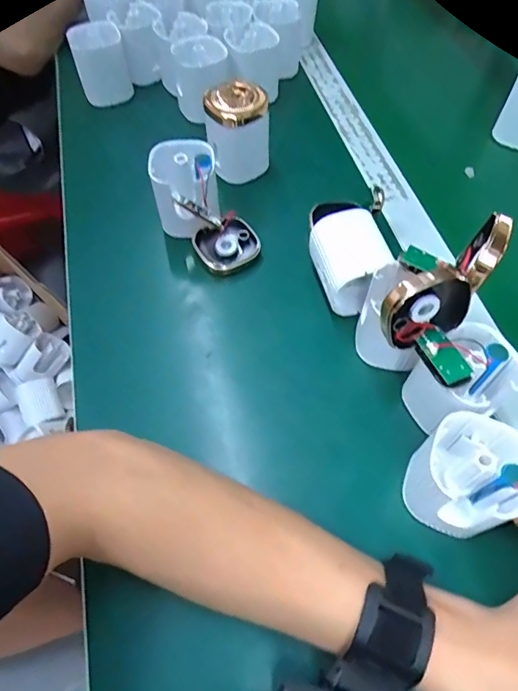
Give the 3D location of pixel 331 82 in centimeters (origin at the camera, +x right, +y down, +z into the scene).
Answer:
(8.8, -32.0, 56.5)

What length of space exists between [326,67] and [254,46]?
0.143m

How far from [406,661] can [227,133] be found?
16.21 inches

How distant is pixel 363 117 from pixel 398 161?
0.078 m

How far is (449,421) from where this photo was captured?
272 millimetres

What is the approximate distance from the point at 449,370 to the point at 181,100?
427mm

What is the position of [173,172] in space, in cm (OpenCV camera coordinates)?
(-7.1, -14.5, 38.9)

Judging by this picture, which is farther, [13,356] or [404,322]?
[13,356]

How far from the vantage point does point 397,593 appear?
0.235 metres

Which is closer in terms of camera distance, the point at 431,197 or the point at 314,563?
the point at 314,563

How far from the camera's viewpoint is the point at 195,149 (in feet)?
1.291

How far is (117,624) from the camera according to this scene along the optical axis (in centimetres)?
26.6

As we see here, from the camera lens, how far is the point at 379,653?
222mm

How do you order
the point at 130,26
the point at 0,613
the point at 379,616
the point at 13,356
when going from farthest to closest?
the point at 13,356 > the point at 130,26 > the point at 379,616 > the point at 0,613

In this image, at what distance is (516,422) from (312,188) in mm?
290

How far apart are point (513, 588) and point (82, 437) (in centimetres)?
26.1

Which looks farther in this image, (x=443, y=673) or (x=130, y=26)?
(x=130, y=26)

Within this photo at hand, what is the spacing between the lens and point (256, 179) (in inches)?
18.40

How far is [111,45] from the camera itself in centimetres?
50.3

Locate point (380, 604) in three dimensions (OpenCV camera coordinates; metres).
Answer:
(0.060, 0.127, 0.229)

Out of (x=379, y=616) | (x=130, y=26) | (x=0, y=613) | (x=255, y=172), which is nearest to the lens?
(x=0, y=613)

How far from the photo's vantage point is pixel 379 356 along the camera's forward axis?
349 millimetres

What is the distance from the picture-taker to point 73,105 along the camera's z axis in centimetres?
53.3
